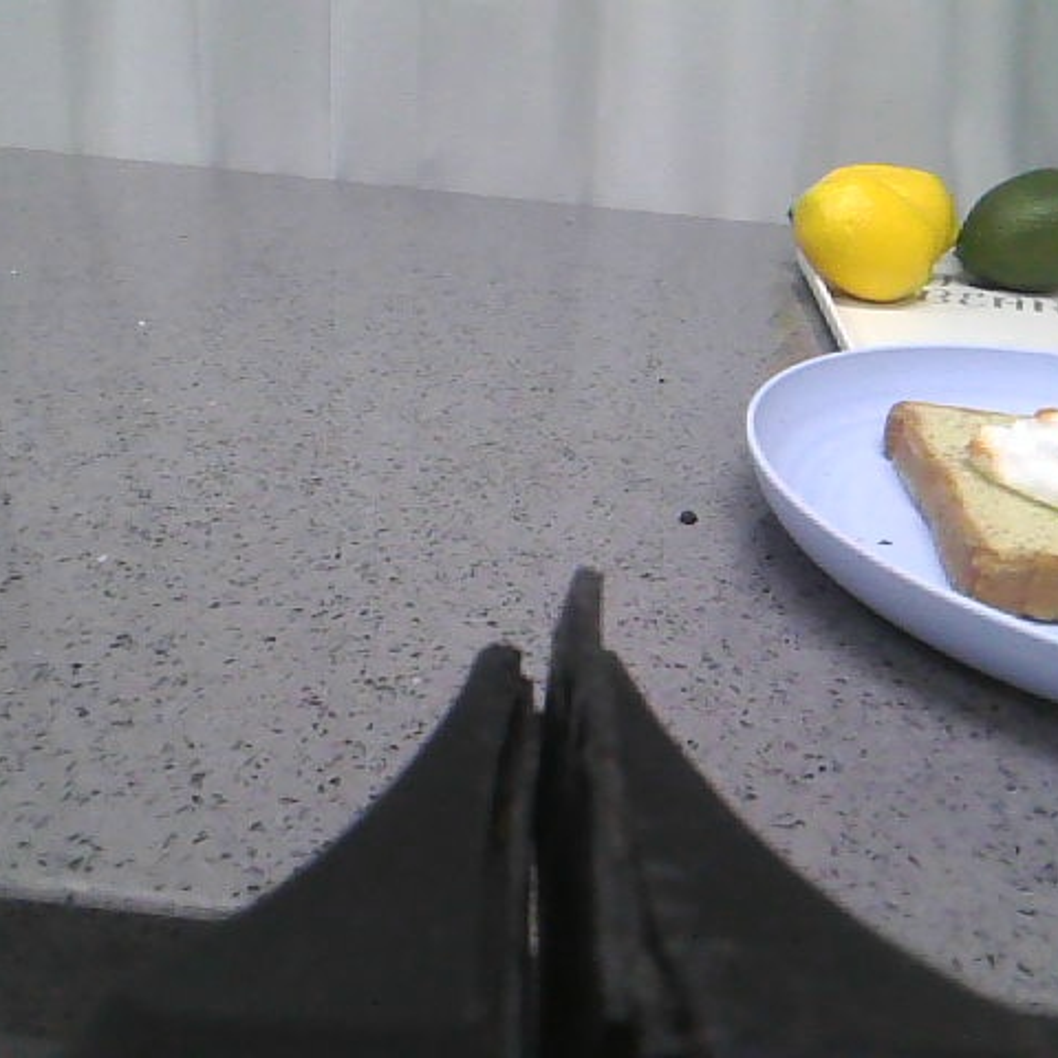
Query: Could you tell me the width of the whole lemon at (x=869, y=241) in cm? Leave out the unit.
Result: 7.6
Query: Which object, the plate at (x=829, y=483) or the whole lemon at (x=869, y=241), has more distance to the camera?
Result: whole lemon
Query: Estimate depth: the toast crust at (x=1030, y=560). Give it in cm. Leave out the unit.
Result: 28.1
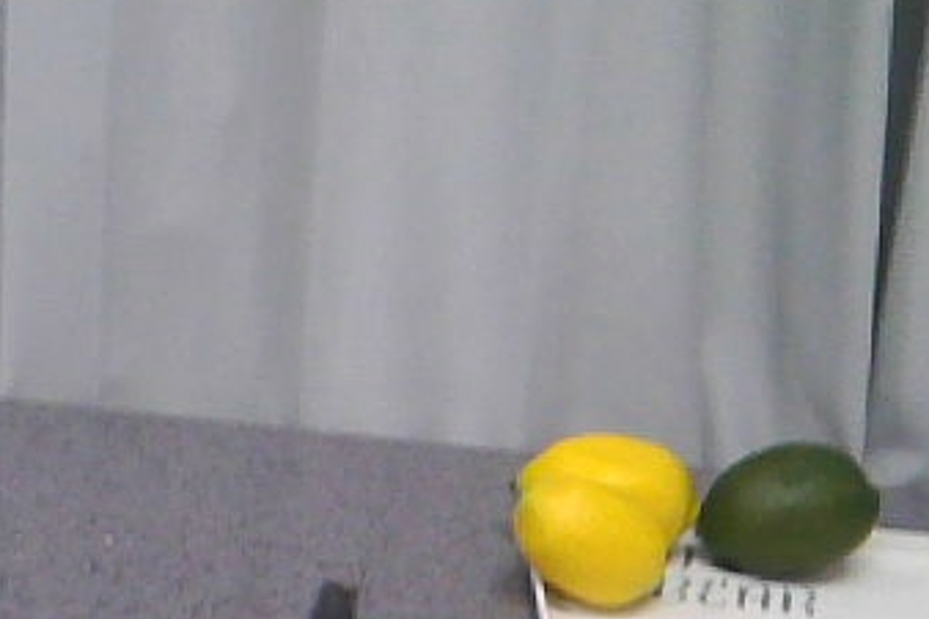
Query: Estimate depth: the whole lemon at (x=584, y=535). Give it in cm. Leave out the unit.
Result: 61.7
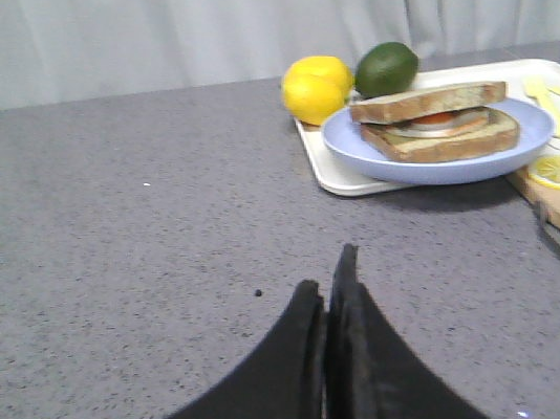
Query: Estimate depth: the bread at (x=406, y=105). Give it in cm. Leave out the unit.
Result: 45.7
